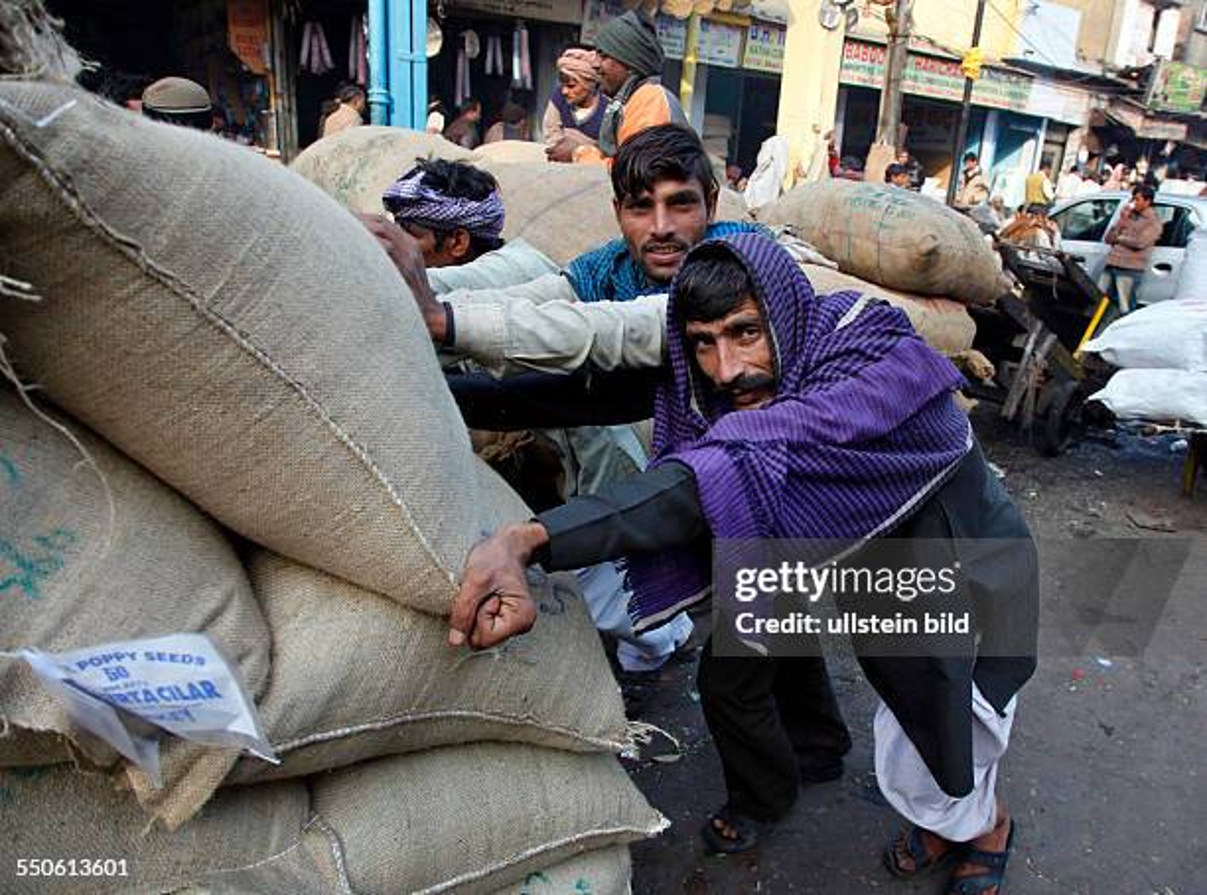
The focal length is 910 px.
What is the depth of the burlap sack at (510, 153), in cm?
433.2
